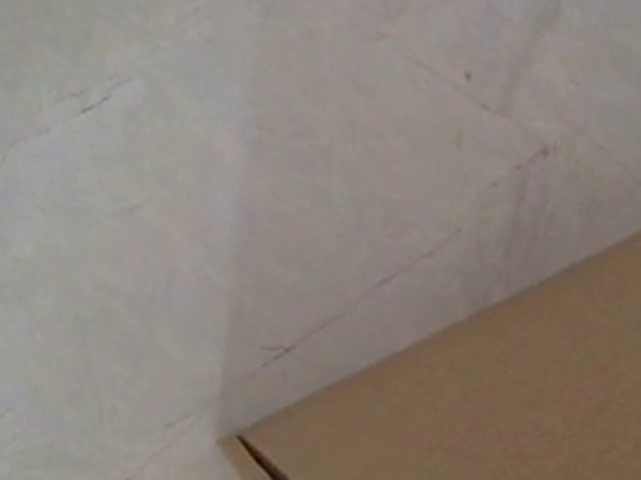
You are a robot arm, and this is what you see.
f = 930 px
Is the surface at (x=209, y=256) at less than 0.1 meters from the camera? (Y/N)
N.
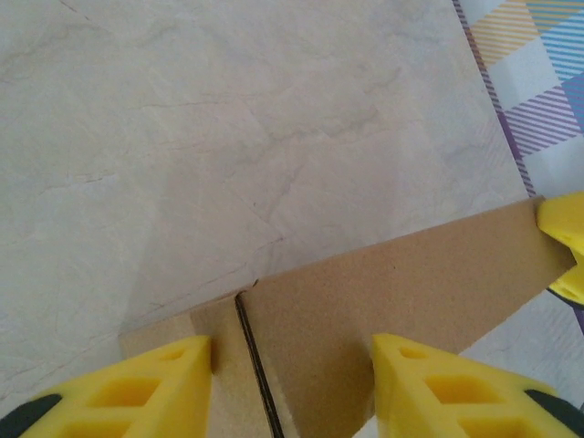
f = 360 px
Is the surface at (x=530, y=265) at less than 0.06 meters from the camera? (Y/N)
N.
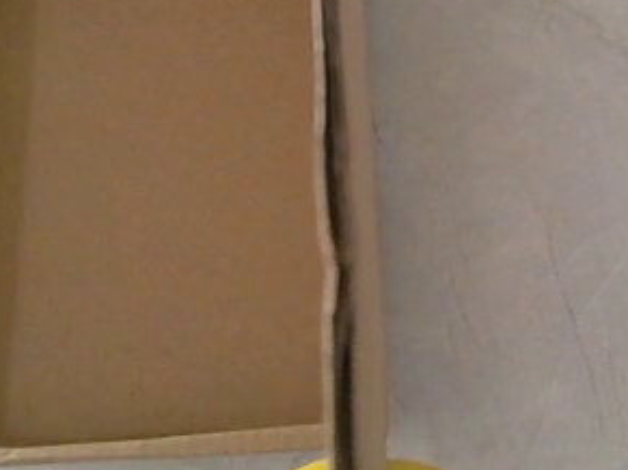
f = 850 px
Is the surface at (x=158, y=320) at less than 0.61 meters from the camera? (Y/N)
Y.
